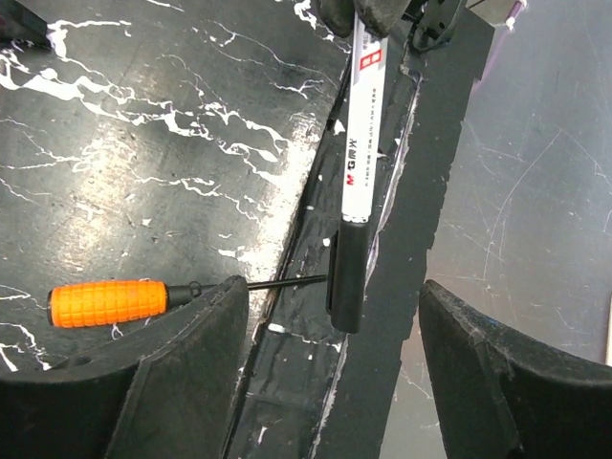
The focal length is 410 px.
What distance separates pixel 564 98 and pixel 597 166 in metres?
0.086

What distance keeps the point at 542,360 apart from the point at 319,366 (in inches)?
10.37

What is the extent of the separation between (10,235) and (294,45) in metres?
0.240

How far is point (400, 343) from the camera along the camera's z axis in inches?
13.39

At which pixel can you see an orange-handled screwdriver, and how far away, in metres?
(107, 301), 0.256 metres

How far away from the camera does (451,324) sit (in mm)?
101

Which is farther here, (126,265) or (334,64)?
(334,64)

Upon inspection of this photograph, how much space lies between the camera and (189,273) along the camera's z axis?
11.61 inches

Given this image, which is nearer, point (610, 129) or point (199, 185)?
point (199, 185)

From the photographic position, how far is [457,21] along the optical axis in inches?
15.43

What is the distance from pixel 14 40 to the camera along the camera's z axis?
276 millimetres

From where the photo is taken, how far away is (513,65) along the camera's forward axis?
41.2 centimetres

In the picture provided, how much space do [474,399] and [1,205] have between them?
0.291 m

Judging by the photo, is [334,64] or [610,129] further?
[610,129]

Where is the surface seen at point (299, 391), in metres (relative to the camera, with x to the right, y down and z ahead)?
(-0.004, 0.123, 0.313)

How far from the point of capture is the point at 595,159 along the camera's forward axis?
17.27 inches

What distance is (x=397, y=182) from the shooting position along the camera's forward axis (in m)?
0.353

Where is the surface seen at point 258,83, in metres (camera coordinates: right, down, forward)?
(-0.036, -0.113, 0.324)
